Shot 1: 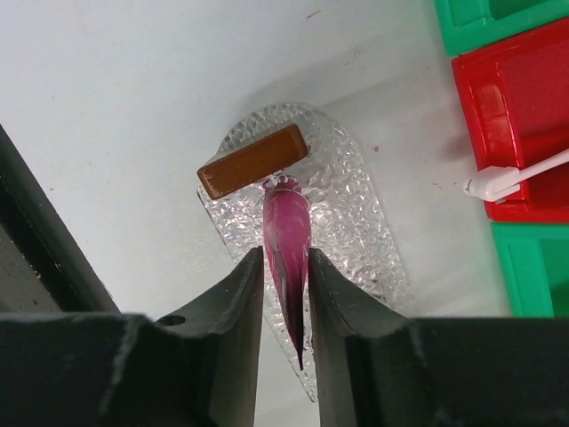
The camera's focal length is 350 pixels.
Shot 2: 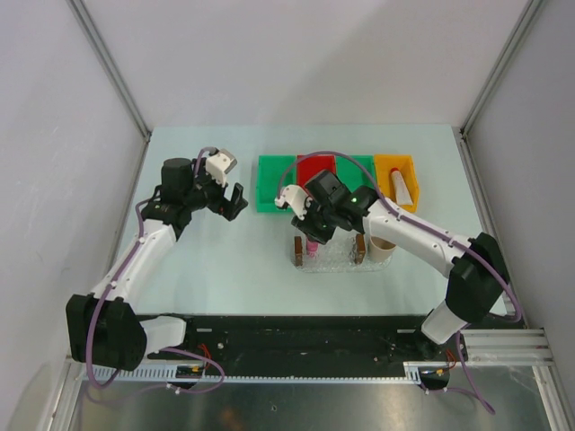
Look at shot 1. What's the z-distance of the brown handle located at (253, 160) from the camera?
Roughly 18.2 cm

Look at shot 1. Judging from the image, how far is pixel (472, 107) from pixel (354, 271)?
Roughly 15.0 cm

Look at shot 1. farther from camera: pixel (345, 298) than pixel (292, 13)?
No

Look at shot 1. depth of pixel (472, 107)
Roughly 22.7 cm

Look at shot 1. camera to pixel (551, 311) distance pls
Roughly 26.0 cm

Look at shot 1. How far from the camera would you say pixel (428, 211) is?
Roughly 28.2 cm

